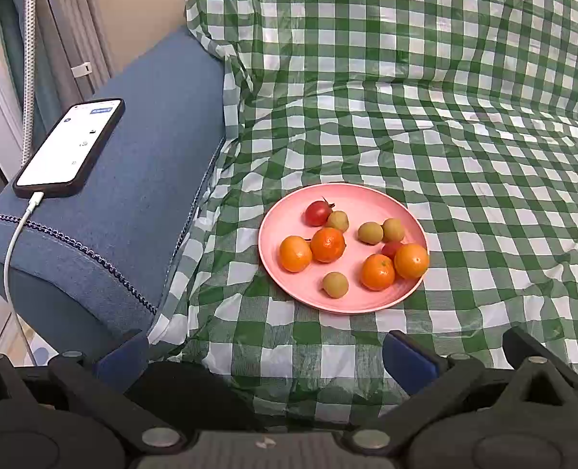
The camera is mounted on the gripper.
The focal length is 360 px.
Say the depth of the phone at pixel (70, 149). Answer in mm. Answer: 303
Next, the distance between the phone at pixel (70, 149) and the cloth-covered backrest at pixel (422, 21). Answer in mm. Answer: 688
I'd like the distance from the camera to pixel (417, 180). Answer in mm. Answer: 536
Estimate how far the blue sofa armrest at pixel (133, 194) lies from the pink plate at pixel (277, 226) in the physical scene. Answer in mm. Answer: 185
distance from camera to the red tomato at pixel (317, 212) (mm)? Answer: 443
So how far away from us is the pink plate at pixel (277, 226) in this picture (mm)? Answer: 443
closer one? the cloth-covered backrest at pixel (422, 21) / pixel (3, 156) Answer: cloth-covered backrest at pixel (422, 21)
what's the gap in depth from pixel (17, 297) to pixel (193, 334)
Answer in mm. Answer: 81
